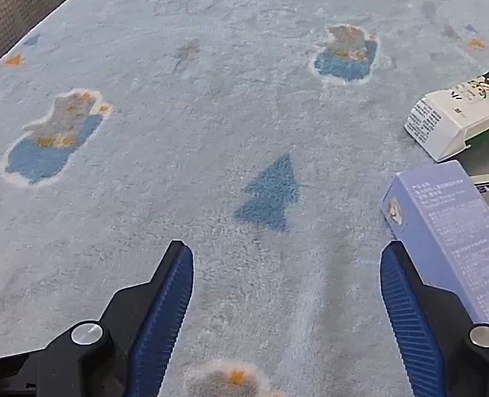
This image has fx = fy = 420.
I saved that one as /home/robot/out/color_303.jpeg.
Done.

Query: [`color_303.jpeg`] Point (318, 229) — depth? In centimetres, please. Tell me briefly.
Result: I'd estimate 22.3 cm.
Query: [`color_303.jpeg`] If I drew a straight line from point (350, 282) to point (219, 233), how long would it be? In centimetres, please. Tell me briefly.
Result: Around 7.2 cm, point to point.
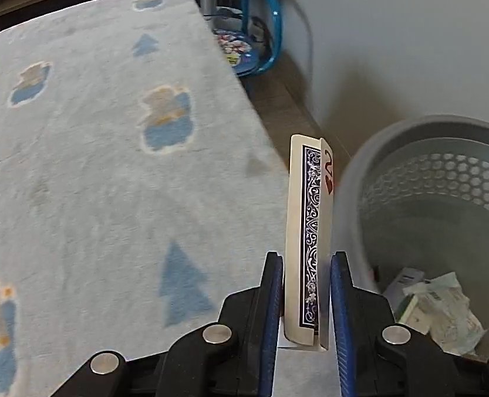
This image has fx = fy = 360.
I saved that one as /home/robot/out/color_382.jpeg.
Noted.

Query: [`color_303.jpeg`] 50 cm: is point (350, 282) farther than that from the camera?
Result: No
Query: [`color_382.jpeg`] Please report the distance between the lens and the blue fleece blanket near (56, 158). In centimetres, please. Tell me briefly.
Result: About 28.2 cm.
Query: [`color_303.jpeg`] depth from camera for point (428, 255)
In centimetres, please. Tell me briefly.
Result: I'd say 19.1 cm.
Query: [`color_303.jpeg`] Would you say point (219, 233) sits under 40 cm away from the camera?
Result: Yes
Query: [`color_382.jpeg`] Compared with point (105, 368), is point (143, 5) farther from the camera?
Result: Yes
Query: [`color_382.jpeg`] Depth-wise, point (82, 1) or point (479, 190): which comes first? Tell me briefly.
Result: Point (479, 190) is closer.
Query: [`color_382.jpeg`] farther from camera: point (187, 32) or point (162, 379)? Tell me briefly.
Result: Point (187, 32) is further away.
